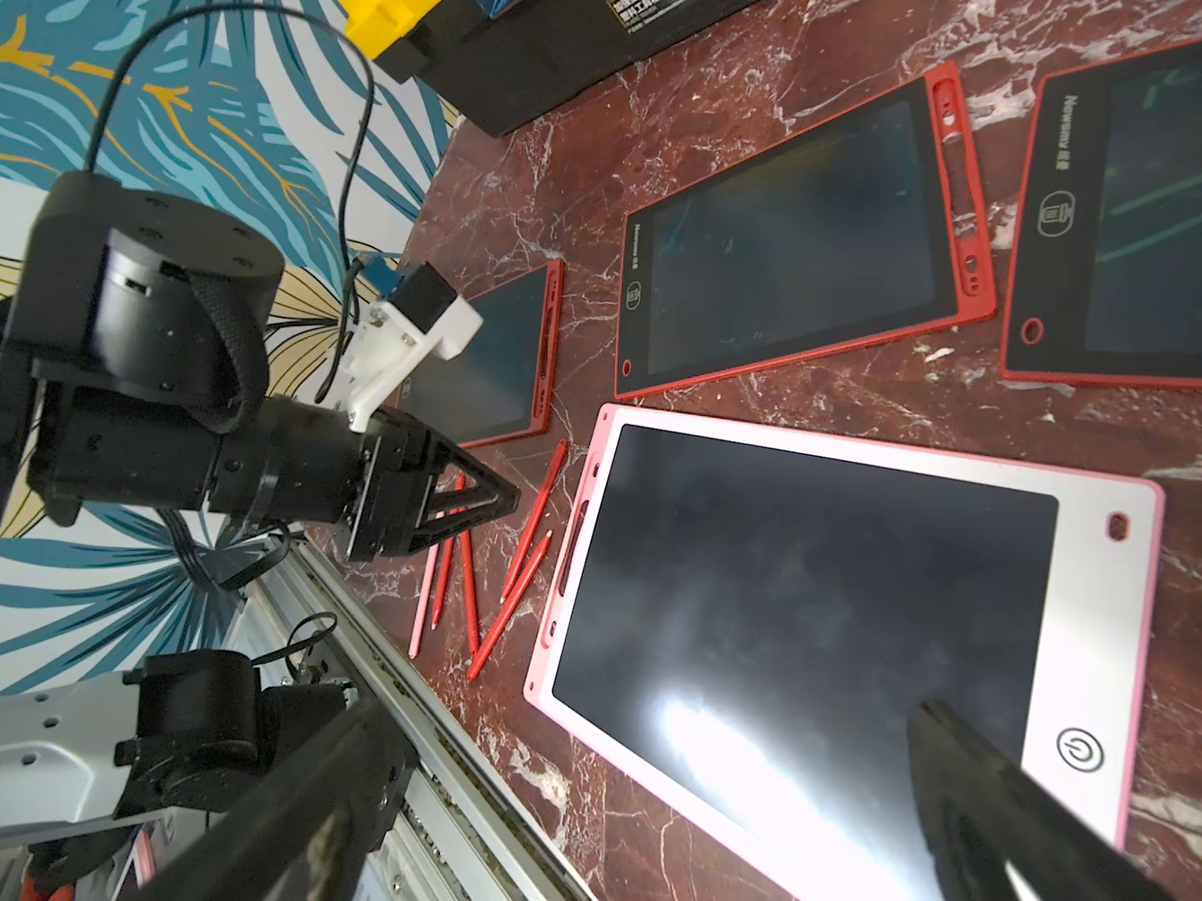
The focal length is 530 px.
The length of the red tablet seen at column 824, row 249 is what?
Approximately 0.223 m.
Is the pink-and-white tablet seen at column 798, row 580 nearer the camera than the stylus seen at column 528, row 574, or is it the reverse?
The pink-and-white tablet.
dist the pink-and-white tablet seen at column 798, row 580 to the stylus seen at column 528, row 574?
Approximately 0.193 m.
